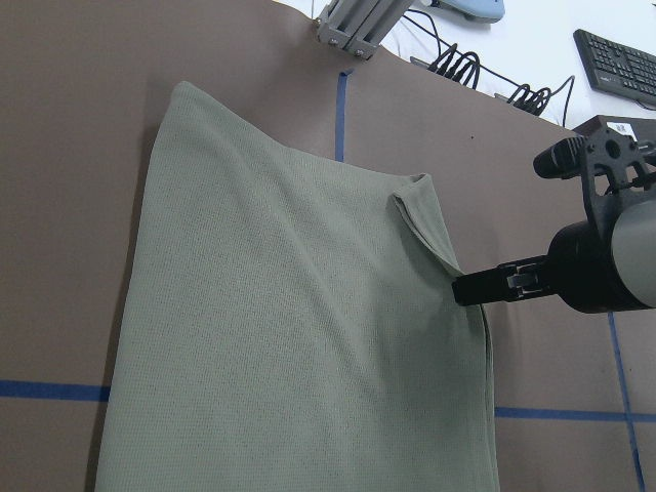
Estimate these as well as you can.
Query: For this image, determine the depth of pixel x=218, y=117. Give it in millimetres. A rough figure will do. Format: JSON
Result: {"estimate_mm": 412}
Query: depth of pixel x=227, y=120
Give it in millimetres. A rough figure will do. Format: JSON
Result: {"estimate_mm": 417}
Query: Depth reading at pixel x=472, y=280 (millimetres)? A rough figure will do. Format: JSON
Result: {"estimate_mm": 467}
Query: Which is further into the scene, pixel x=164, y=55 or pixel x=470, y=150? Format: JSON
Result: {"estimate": "pixel x=470, y=150"}
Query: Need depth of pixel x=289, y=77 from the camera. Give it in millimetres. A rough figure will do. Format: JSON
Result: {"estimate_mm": 488}
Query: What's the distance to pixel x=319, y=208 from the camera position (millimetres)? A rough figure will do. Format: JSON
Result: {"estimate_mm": 450}
